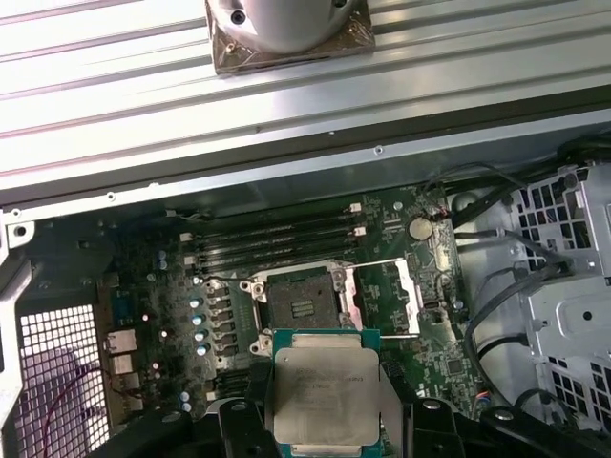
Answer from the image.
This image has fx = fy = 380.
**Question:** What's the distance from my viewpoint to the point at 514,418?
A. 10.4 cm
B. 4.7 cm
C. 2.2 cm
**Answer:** A

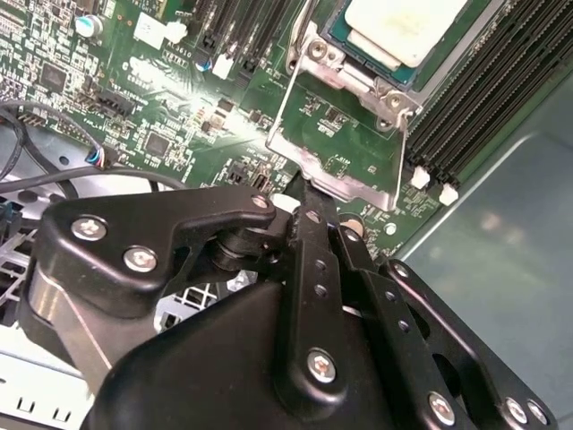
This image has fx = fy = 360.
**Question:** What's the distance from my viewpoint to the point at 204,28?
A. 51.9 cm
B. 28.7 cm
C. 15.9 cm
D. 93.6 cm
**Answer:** C

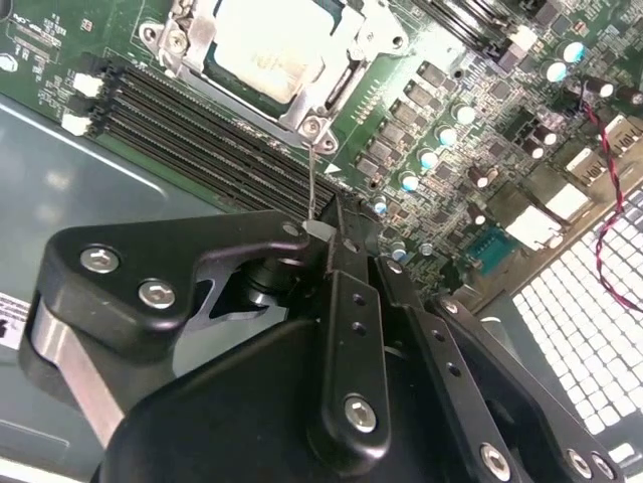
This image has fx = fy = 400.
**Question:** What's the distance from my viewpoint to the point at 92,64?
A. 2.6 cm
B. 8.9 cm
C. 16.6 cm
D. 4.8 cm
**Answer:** C

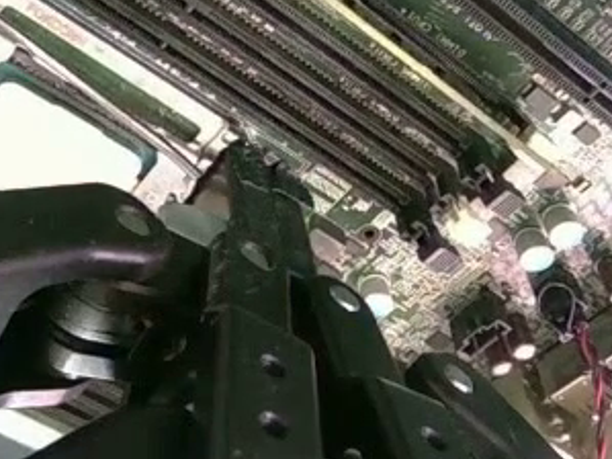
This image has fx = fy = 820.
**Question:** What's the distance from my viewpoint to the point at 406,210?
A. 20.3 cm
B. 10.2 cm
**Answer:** A

